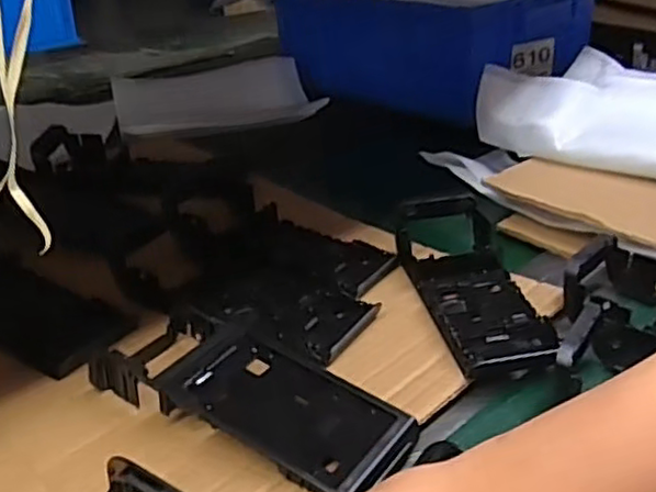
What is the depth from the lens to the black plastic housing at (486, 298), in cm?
55.9
